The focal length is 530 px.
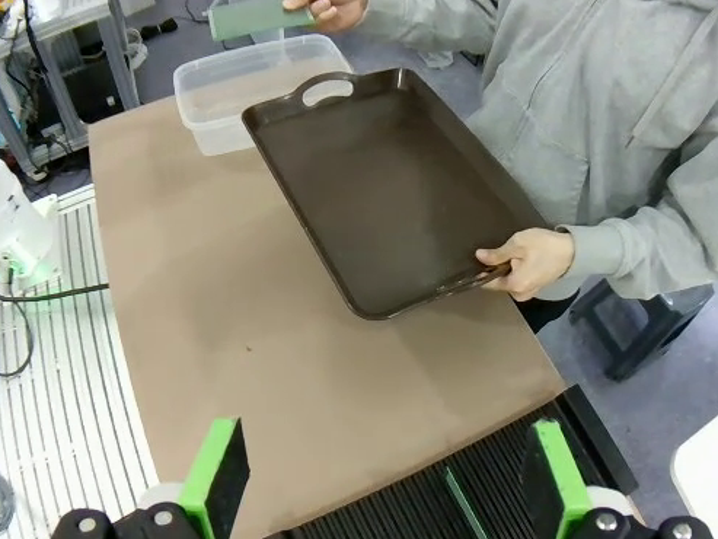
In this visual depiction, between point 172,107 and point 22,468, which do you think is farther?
point 172,107

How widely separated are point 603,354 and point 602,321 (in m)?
0.12

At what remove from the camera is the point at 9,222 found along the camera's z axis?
2.799ft

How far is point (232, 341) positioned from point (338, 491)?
0.884ft

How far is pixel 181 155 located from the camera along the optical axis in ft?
3.12

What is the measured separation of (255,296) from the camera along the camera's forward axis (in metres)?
0.80

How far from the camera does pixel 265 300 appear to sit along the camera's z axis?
79.4 cm

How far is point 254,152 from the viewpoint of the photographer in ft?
3.14

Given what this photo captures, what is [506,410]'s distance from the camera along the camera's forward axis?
28.04 inches

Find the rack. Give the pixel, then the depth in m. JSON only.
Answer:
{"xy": [407, 535], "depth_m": 0.598}

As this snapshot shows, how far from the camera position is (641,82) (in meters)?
0.52

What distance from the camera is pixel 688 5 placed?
444 millimetres

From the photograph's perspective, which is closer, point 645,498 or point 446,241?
point 446,241

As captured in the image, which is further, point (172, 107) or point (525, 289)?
point (172, 107)

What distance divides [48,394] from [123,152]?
1.603 feet

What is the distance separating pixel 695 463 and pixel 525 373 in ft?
1.08

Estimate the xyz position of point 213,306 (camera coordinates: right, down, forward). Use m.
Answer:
(-0.225, 0.056, 0.785)

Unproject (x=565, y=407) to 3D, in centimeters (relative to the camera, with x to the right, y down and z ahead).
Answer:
(29.2, 19.3, 68.0)
